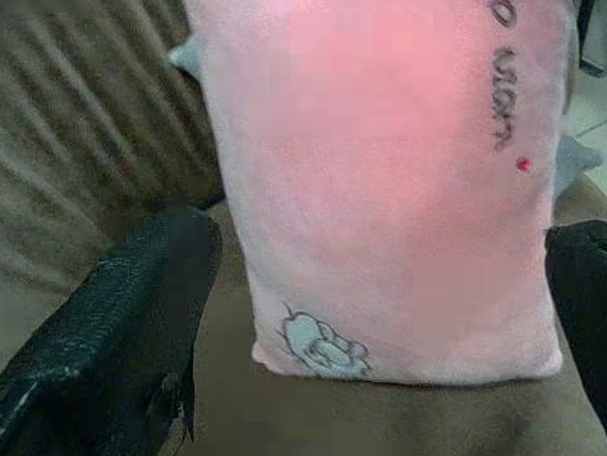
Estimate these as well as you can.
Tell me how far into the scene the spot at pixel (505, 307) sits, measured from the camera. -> about 387 mm
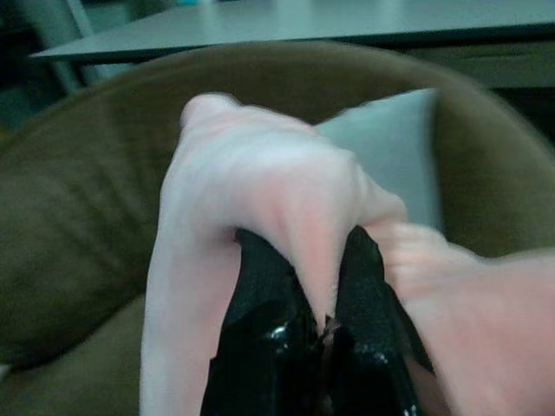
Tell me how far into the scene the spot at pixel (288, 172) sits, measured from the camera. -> about 73 mm
